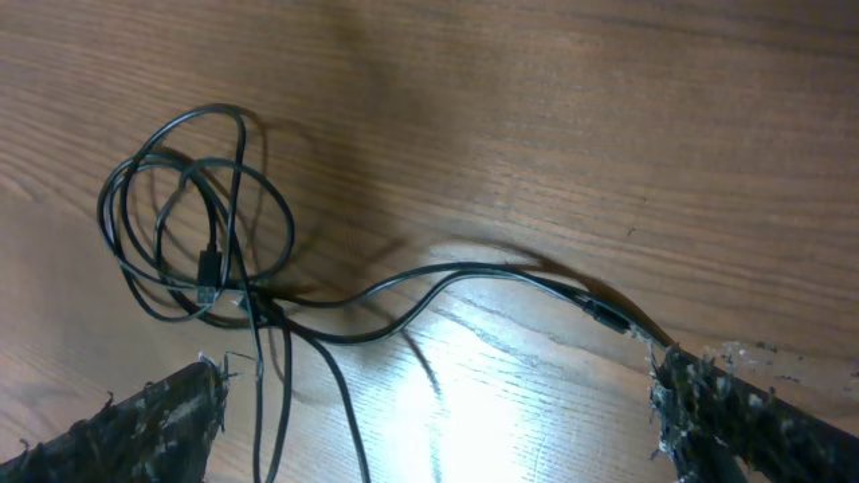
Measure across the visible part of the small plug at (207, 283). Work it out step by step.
True size ~ 4.7 cm
Edges: (205, 304), (211, 246)
Apparent size = sqrt((211 - 205)**2 + (304 - 246)**2) = 58 px
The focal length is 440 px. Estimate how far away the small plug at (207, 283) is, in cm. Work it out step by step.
Depth = focal length * true size / apparent size = 440 * 4.7 / 58 = 35.7 cm
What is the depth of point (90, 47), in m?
0.339
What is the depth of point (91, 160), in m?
0.360
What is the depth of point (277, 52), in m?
0.286
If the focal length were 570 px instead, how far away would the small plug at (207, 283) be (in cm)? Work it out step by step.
Depth = focal length * true size / apparent size = 570 * 4.7 / 58 = 46.2 cm
